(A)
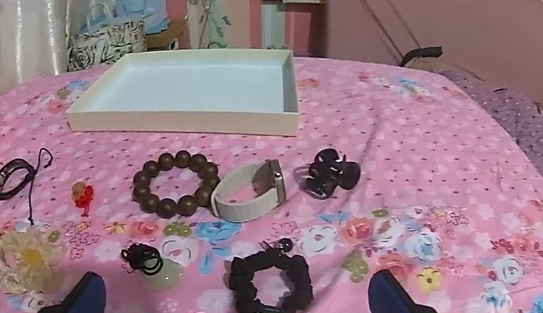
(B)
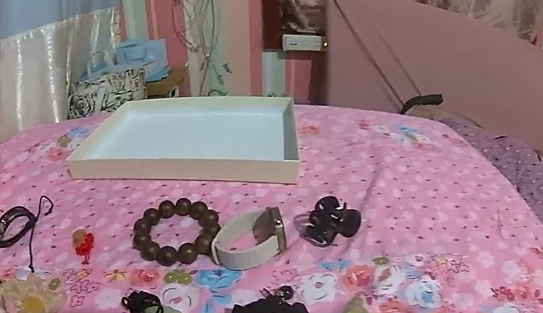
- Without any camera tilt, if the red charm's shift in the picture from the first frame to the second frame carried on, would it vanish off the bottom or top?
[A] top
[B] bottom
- B
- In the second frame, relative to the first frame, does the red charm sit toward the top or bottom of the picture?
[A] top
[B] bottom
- B
